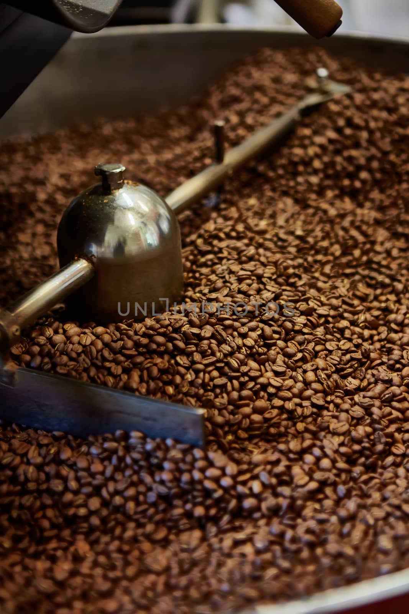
As for the point at (22,454) and the metal machine part at (252,144), the farther away is the metal machine part at (252,144).
The camera sees the point at (15,185) at a depth of 83.4 centimetres.
The z-distance from the camera to the point at (350,244) is 74.8 centimetres.
The real-world distance between the point at (15,185) and the metal machine part at (252,144) is approximately 20.5 centimetres.
The point at (395,380) has a depth from the camera of 63.0 centimetres.
